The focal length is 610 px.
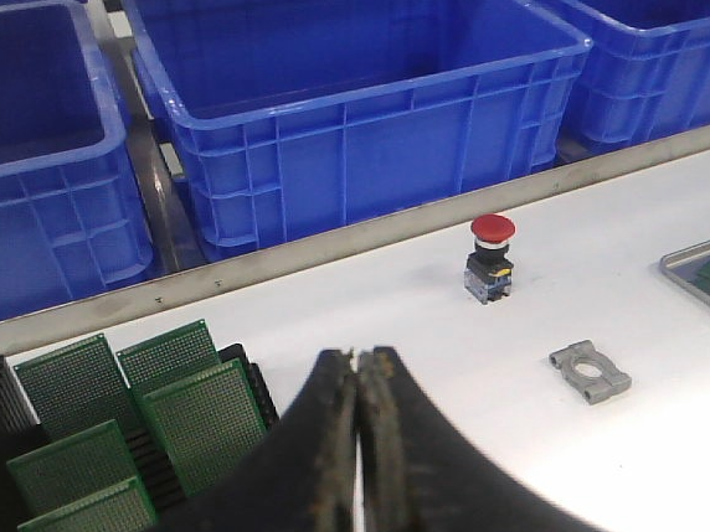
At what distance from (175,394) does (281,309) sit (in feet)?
0.683

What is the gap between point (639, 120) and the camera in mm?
682

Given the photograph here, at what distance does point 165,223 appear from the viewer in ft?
1.960

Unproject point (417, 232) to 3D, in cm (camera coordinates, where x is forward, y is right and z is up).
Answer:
(64.0, 6.6, 3.5)

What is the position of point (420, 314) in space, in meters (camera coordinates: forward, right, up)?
(0.549, 0.058, -0.043)

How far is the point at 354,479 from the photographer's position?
0.339 ft

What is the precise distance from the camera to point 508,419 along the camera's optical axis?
0.456 m

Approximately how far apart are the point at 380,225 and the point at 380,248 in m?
0.026

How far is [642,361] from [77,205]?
18.19 inches

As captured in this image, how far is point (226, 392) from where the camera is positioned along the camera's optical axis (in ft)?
1.208

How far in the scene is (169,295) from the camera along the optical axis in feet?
1.816

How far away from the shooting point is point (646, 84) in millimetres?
646

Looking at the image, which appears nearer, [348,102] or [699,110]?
[348,102]

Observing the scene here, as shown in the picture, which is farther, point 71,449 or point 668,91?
point 668,91

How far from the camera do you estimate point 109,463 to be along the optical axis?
0.352 metres

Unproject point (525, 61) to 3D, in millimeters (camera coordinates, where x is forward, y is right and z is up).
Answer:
(564, 158, 189)

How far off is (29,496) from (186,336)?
12.1 cm

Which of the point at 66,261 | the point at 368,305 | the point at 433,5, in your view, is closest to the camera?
the point at 66,261

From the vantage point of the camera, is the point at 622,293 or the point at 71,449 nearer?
the point at 71,449

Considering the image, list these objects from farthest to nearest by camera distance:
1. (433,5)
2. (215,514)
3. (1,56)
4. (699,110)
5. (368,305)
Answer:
(433,5)
(699,110)
(1,56)
(368,305)
(215,514)

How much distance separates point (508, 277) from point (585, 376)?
11.0 cm

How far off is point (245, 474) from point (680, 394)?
48.2 cm

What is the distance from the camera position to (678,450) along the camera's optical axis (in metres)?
0.432
